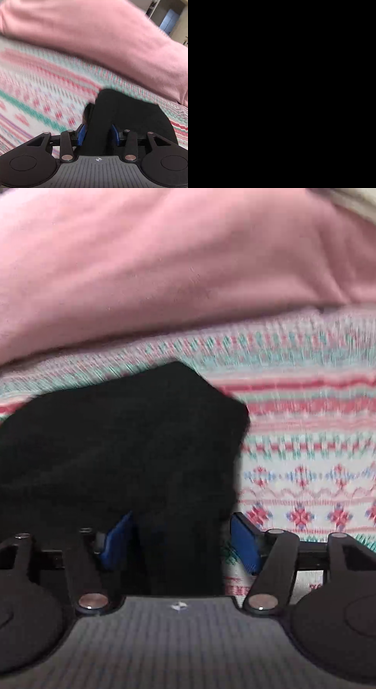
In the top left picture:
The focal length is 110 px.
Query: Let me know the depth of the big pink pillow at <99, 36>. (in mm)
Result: It's about 294 millimetres away.
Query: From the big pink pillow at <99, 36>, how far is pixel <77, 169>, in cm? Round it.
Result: It's about 33 centimetres.
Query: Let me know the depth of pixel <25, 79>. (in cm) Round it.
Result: 23 centimetres, roughly.
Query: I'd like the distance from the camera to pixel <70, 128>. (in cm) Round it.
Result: I'd estimate 19 centimetres.
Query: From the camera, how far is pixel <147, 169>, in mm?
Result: It's about 44 millimetres away.
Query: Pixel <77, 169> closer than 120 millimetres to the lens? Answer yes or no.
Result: yes
